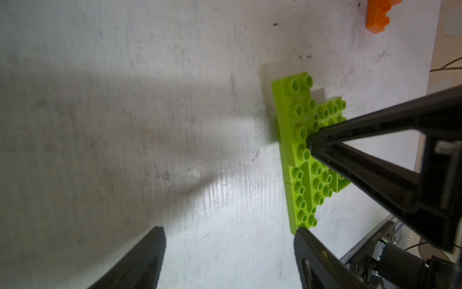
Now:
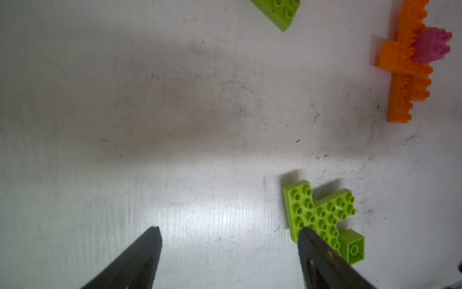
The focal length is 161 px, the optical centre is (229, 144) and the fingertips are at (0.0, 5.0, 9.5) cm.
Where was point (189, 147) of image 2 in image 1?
out of view
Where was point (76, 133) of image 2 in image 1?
out of view
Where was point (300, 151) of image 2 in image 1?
[280, 42]
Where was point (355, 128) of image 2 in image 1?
[337, 25]
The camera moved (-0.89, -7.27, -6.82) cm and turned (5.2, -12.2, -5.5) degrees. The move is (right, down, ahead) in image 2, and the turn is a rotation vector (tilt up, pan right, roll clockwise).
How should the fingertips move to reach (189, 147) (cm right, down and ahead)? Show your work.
In image 1: out of view, so can't triangulate
Depth ≈ 16.0 cm
Right of the camera = (x − centre x) × depth / focal length = (189 − 229) × 16.0 / 161 = -4.0 cm
Down from the camera = (y − centre y) × depth / focal length = (147 − 144) × 16.0 / 161 = 0.3 cm
Offset = (right, down, depth) − fingertips = (-4.0, 0.3, 16.0) − (0.0, 5.0, 9.5) = (-4.0, -4.7, 6.5) cm
Between the fingers? no
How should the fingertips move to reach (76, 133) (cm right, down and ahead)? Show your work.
In image 1: out of view, so can't triangulate
Depth ≈ 13.1 cm
Right of the camera = (x − centre x) × depth / focal length = (76 − 229) × 13.1 / 161 = -12.4 cm
Down from the camera = (y − centre y) × depth / focal length = (133 − 144) × 13.1 / 161 = -0.9 cm
Offset = (right, down, depth) − fingertips = (-12.4, -0.9, 13.1) − (0.0, 5.0, 9.5) = (-12.4, -5.9, 3.6) cm
Between the fingers? no
